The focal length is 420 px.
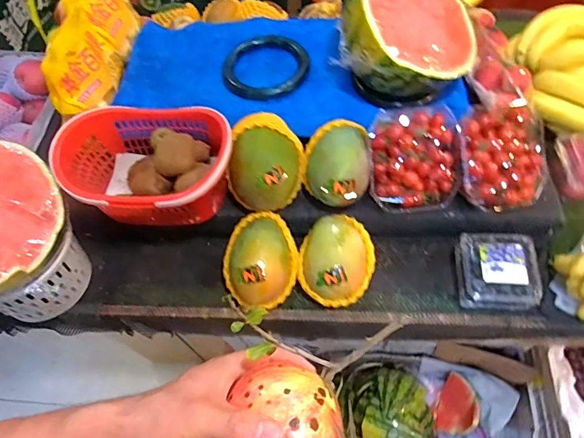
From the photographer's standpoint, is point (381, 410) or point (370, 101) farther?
point (381, 410)

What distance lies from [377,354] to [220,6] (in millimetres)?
1029

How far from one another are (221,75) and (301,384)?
0.608 meters

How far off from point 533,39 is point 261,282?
74.1 cm

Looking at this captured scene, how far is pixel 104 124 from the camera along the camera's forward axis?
73.4 cm

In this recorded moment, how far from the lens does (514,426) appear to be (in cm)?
130.7

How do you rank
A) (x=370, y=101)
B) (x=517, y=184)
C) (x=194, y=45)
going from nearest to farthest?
(x=517, y=184), (x=370, y=101), (x=194, y=45)

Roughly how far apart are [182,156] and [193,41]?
31.7 centimetres

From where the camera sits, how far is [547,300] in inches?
25.90

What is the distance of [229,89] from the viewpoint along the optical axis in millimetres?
753

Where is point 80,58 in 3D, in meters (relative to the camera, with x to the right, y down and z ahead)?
(-0.364, -0.275, 0.726)

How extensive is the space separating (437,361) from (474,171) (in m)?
0.747

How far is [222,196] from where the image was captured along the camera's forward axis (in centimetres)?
70.0

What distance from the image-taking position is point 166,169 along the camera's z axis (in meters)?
0.628

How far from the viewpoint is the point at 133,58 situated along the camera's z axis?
811 mm

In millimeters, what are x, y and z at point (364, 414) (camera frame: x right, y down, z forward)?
(199, 536, 1157)

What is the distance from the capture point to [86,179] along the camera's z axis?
2.285ft

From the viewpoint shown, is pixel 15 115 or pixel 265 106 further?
pixel 15 115

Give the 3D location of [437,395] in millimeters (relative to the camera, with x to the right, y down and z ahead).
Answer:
(418, 509, 1216)

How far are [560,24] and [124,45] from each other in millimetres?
858

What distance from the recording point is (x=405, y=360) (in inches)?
48.24

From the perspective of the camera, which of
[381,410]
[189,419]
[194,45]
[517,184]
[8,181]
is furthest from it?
[381,410]

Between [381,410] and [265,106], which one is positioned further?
[381,410]
